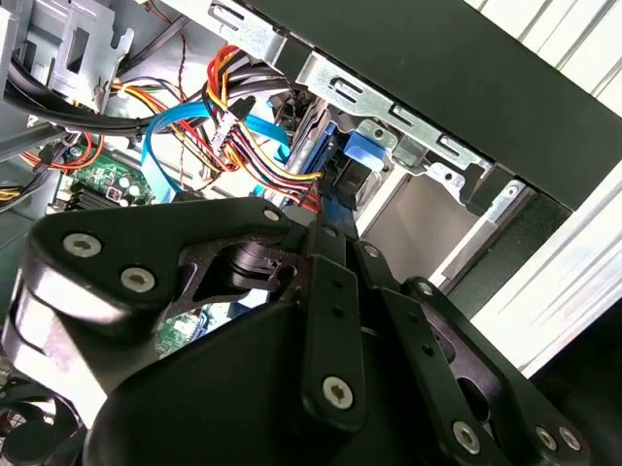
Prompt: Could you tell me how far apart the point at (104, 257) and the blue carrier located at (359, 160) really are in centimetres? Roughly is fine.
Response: 11

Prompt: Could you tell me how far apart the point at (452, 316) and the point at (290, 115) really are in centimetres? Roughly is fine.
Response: 20

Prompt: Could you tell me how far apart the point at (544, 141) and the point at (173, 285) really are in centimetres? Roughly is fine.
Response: 14

